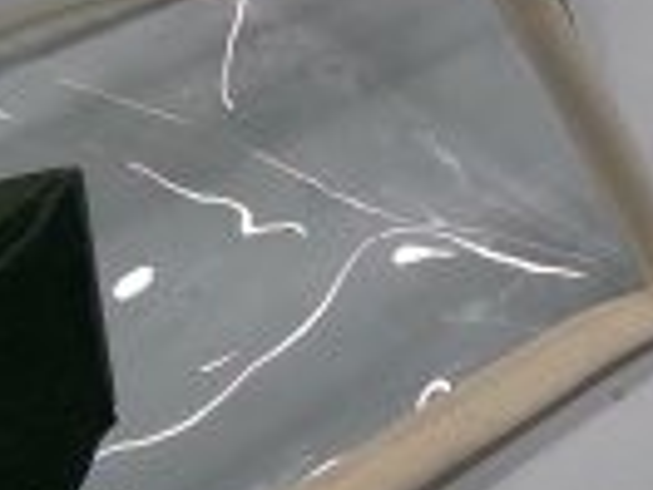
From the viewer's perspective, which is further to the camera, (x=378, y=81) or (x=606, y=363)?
(x=378, y=81)

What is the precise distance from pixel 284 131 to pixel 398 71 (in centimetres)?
3.5

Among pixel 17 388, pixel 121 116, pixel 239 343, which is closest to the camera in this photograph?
pixel 17 388

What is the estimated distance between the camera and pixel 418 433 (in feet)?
0.560

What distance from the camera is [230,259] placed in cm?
23.9

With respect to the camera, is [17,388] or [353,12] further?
[353,12]

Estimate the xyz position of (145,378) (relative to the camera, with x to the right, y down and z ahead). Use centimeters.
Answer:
(-3.2, 2.5, 21.5)

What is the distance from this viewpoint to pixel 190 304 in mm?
230

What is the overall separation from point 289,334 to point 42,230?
0.420ft

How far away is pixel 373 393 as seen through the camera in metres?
0.193

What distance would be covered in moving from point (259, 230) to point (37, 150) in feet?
0.282

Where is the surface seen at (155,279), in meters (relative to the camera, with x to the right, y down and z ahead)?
(-0.034, 0.007, 0.240)

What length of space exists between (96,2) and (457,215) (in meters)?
0.196

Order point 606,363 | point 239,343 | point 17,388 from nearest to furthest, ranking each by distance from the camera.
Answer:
point 17,388 < point 606,363 < point 239,343

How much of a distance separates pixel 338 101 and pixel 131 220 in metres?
0.060

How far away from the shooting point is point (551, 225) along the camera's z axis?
0.713ft

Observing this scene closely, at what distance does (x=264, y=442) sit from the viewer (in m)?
0.191

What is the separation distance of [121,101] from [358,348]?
139 mm

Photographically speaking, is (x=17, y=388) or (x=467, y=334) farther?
(x=467, y=334)

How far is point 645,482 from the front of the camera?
6.26 inches

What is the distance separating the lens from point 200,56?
1.061ft

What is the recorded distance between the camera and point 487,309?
0.203 m

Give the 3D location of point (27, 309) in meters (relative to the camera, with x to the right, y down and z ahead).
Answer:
(-0.021, 0.005, 0.085)
